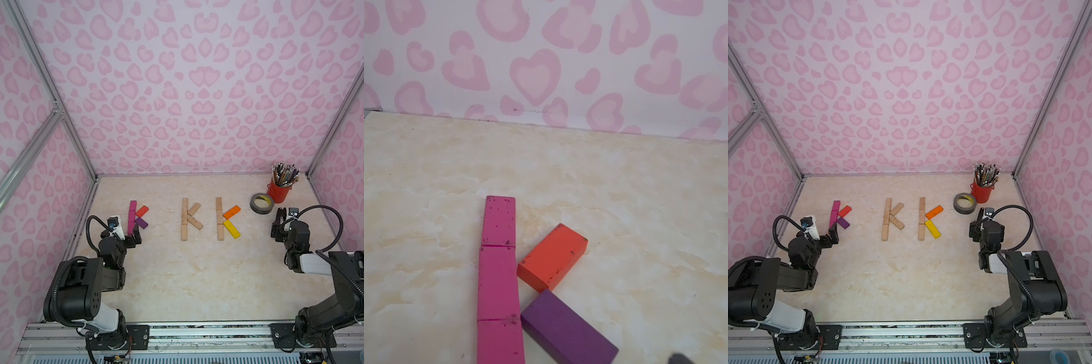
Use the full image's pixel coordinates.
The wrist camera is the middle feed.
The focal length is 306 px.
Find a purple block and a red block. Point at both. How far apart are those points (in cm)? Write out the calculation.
Purple block: at (567, 344), depth ≈ 19.2 cm
Red block: at (551, 258), depth ≈ 24.1 cm
Gap in the image plane ≈ 4.2 cm
Depth gap = 24.1 − 19.2 = 4.9 cm
Total distance = √(gap in the image plane² + depth gap²) = √(4.2² + 4.9²) = 6.5 cm
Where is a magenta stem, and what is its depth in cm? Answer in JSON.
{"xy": [499, 326], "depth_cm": 19.6}
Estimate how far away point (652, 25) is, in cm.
40.5
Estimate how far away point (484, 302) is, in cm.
20.8
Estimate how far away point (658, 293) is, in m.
0.24
